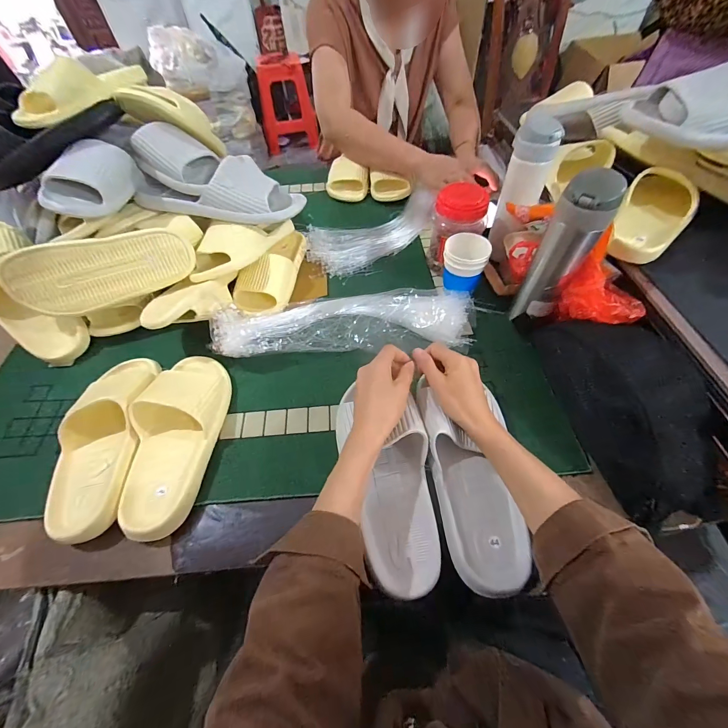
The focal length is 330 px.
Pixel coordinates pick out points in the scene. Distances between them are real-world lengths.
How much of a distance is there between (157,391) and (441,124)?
51.30 inches

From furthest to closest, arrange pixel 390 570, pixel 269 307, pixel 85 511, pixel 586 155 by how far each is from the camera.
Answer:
pixel 586 155
pixel 269 307
pixel 85 511
pixel 390 570

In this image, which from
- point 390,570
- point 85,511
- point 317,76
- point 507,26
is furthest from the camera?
point 507,26

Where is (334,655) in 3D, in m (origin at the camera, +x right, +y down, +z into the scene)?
(-0.024, 0.232, 0.262)

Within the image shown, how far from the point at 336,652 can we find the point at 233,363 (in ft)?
1.291

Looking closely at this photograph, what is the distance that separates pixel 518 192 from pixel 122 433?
71.1cm

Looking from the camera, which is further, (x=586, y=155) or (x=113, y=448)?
(x=586, y=155)

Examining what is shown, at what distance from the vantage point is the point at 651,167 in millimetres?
520

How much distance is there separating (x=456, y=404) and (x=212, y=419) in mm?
321

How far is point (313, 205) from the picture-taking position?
2.501 feet

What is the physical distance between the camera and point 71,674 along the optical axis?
330 mm

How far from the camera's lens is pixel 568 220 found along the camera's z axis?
417 mm

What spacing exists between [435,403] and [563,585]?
8.28 inches

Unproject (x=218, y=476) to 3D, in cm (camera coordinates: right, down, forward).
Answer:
(-18.9, 14.6, 42.7)

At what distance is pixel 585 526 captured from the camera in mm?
288

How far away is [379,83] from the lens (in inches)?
34.21

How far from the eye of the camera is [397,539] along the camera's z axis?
0.365 m

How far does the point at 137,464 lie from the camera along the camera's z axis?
0.417m

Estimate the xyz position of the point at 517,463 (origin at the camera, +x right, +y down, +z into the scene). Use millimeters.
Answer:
(161, 104, 345)

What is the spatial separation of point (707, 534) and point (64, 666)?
1.443 meters

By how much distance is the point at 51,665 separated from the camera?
33.0 cm

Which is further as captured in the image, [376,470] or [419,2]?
[419,2]

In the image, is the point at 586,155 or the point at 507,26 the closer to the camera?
the point at 586,155
